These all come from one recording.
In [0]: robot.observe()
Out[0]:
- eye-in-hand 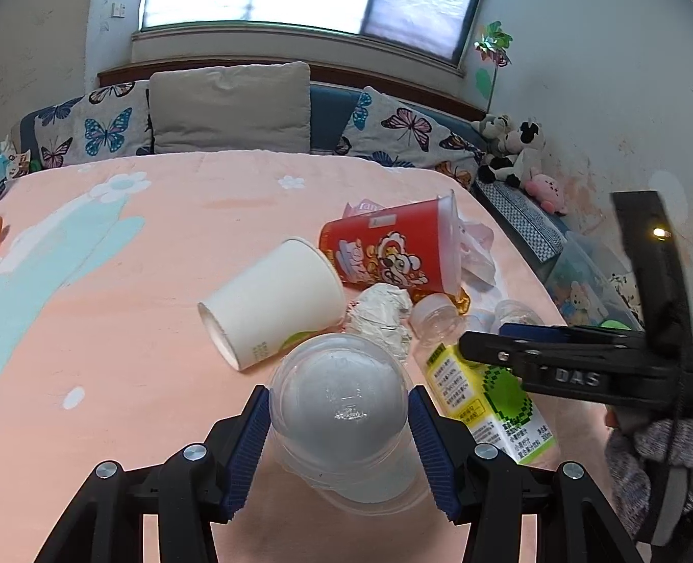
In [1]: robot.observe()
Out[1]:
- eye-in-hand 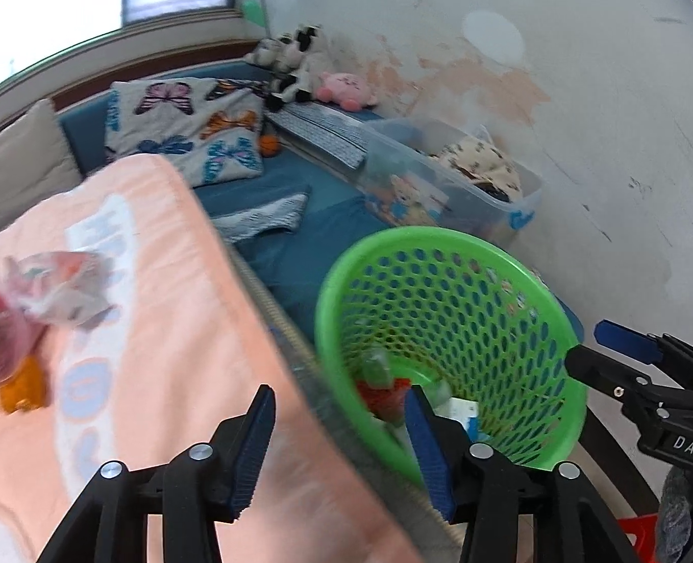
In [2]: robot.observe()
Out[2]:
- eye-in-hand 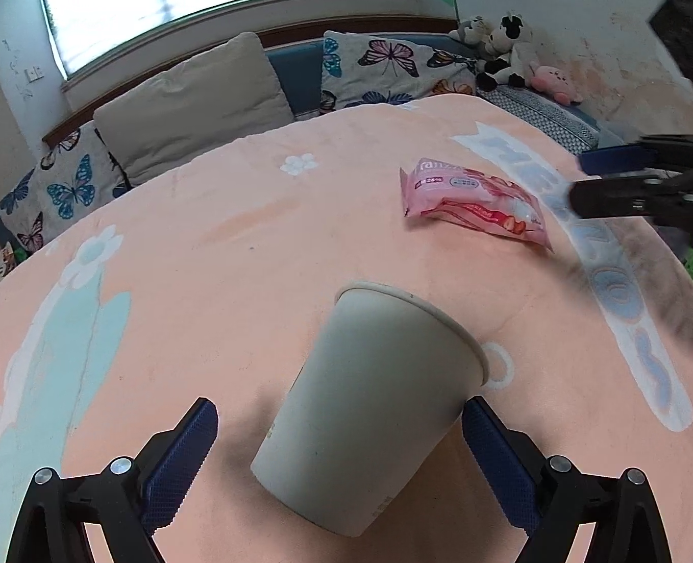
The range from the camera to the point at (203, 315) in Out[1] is twenty-three centimetres.
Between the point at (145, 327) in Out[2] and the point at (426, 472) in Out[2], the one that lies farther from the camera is the point at (145, 327) in Out[2].
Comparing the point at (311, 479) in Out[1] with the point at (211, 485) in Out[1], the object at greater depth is the point at (311, 479) in Out[1].
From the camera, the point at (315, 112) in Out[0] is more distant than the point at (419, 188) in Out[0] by fifty-six centimetres.
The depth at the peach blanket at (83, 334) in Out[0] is nineteen centimetres.
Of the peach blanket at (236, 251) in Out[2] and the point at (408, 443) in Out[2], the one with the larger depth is the peach blanket at (236, 251) in Out[2].
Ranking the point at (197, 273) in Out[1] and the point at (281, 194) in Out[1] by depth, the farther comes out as the point at (281, 194) in Out[1].
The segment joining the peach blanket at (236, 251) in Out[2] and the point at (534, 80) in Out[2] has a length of one hundred twenty-four centimetres.
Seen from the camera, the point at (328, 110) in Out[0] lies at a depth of one hundred nine centimetres.
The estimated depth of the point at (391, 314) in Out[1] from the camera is forty centimetres.
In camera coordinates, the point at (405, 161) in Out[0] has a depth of one hundred fourteen centimetres.
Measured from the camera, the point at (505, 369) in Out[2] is fifteen centimetres away.
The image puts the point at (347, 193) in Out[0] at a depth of forty-four centimetres.
